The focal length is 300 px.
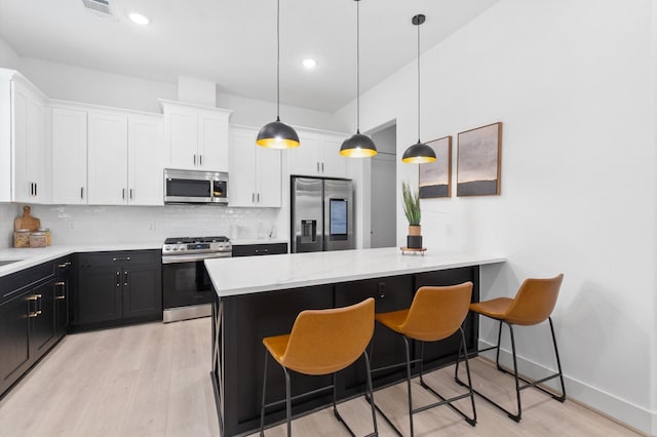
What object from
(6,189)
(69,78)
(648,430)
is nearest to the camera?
(648,430)

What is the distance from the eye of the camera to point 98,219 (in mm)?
3871

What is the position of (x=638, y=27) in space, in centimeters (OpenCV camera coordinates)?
(194, -120, 185)

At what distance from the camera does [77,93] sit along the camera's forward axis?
3.77 m

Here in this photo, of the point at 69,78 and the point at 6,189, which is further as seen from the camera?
the point at 69,78

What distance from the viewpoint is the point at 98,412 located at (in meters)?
1.96

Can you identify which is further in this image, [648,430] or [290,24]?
[290,24]

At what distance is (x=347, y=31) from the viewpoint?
9.99 ft

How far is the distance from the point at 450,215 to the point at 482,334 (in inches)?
47.4

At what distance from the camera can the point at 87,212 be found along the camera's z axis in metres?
3.82

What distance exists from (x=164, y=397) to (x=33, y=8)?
11.8ft

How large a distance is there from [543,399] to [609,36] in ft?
8.37

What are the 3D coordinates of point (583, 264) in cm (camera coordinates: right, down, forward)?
(181, 32, 210)

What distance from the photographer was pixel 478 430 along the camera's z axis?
182 cm

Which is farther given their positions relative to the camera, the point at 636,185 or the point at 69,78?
the point at 69,78

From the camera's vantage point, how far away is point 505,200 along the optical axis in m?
2.61

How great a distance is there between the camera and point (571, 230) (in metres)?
2.17

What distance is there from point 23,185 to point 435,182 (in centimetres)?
422

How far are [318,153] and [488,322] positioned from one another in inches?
128

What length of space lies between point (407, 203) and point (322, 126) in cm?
308

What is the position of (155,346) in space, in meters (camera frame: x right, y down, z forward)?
(-1.74, 1.29, 2.97)

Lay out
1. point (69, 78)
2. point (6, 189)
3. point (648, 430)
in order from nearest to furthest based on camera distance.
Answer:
point (648, 430)
point (6, 189)
point (69, 78)

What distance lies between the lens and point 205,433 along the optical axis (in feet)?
5.85
